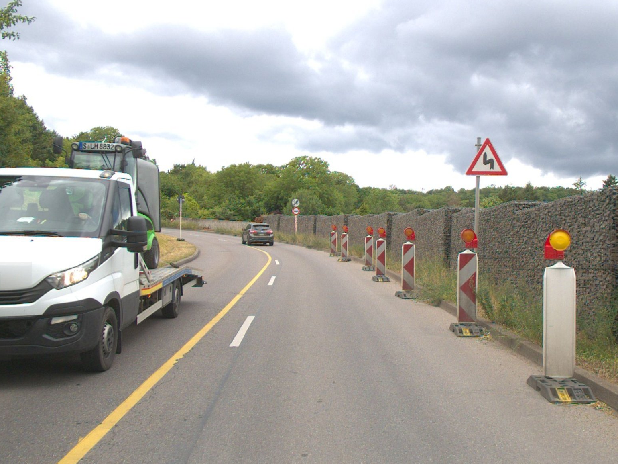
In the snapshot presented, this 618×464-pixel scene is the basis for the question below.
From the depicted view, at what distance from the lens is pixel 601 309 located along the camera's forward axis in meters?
7.22

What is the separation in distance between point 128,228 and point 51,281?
125 centimetres

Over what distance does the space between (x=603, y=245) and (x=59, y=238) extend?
6.85 metres

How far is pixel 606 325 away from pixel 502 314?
2.34m

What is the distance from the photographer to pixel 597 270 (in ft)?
28.4

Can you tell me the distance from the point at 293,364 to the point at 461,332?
10.7 ft

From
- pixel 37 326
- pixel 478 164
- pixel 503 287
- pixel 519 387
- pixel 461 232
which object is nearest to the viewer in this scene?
pixel 519 387

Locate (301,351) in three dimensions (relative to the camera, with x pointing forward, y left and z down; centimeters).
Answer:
(823, 9, 144)

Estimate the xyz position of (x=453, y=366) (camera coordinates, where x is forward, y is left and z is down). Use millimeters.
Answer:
(7457, -1676, 1478)

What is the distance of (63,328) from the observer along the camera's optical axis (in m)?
6.83

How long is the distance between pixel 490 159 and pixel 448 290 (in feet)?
9.10

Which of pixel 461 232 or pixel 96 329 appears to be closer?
pixel 96 329

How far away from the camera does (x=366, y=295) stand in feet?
50.4

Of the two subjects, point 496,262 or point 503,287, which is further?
point 496,262

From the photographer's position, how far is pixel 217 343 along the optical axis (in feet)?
29.1

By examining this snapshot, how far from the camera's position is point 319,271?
22741 mm

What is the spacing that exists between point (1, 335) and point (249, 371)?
8.41ft

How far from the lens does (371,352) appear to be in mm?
8225

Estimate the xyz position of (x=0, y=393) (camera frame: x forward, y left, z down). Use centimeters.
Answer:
(625, 292, 146)

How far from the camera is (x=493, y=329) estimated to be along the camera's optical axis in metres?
8.93

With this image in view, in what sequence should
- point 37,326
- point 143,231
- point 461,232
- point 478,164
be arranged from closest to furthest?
point 37,326 → point 143,231 → point 478,164 → point 461,232

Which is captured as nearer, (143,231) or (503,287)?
(143,231)

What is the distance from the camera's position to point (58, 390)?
6373 mm
